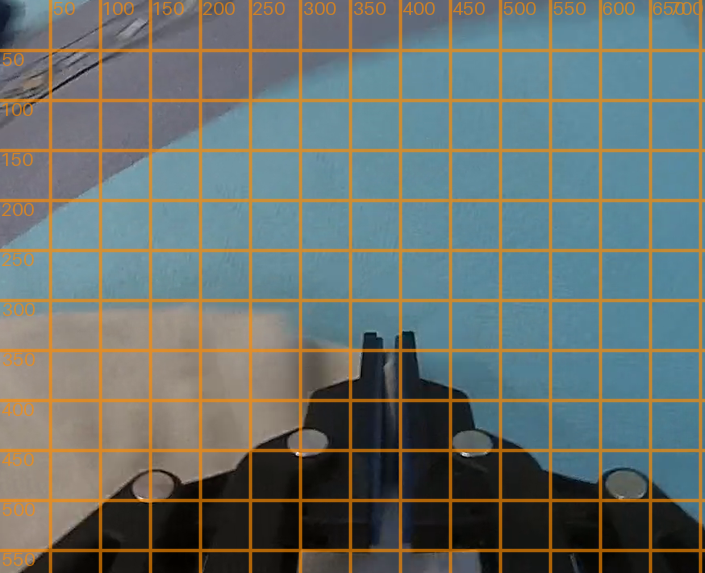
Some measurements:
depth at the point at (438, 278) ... 154 millimeters.
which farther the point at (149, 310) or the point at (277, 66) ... The point at (277, 66).
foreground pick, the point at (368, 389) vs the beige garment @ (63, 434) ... The point at (368, 389).
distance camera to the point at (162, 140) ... 165 millimeters.
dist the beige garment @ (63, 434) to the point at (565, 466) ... 150 millimeters.
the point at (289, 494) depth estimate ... 70 millimeters.
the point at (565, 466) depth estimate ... 136 millimeters.
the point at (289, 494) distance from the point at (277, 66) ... 162 millimeters.
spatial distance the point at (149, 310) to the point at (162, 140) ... 66 millimeters.
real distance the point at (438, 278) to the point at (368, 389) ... 64 millimeters.
